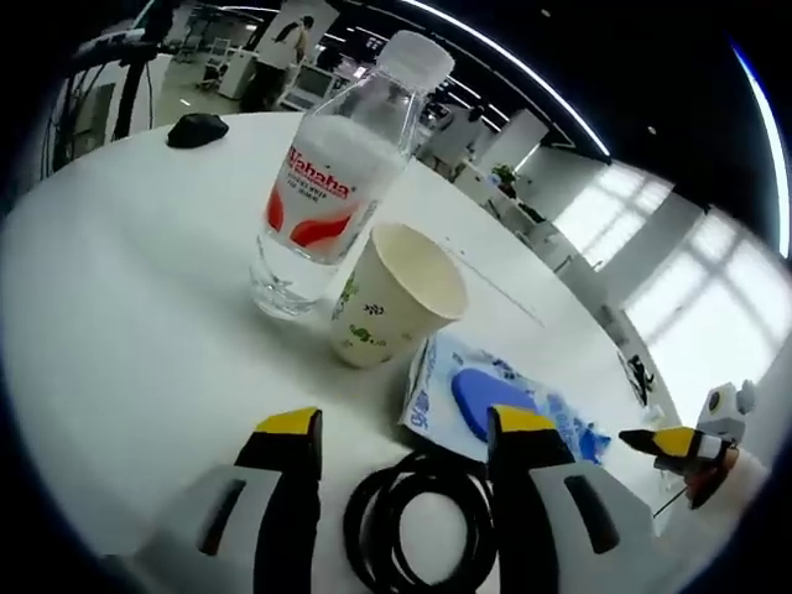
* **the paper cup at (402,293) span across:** 5.8 centimetres
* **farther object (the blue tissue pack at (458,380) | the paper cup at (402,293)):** the blue tissue pack
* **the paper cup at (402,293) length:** 9.1 centimetres
